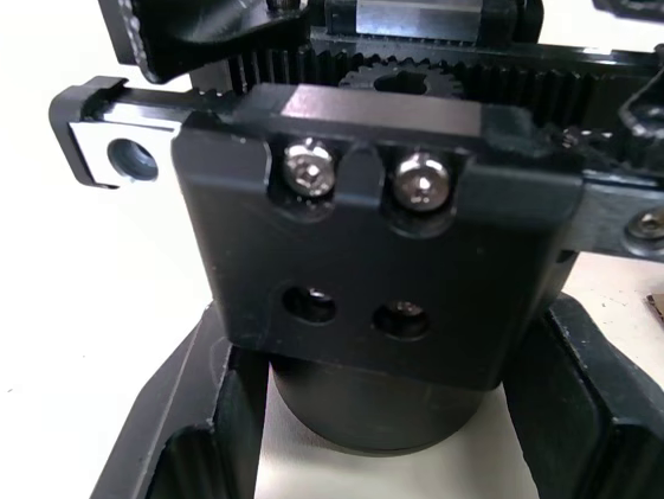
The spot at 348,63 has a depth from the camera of 68 millimeters.
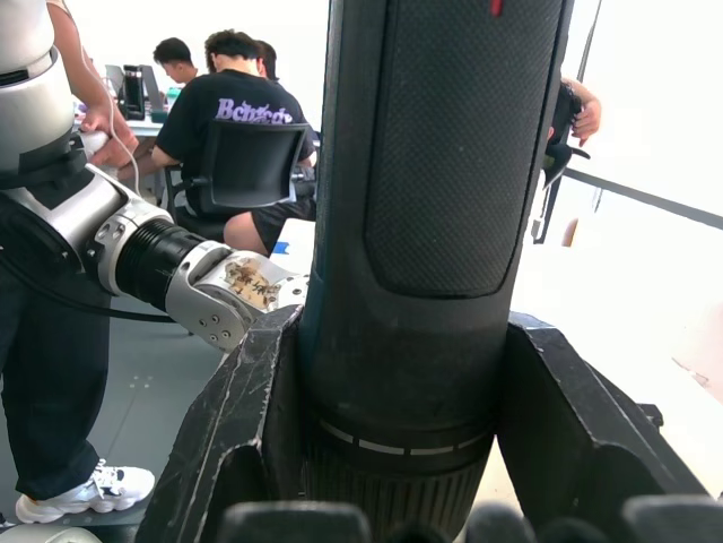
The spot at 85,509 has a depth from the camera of 928 millimeters.
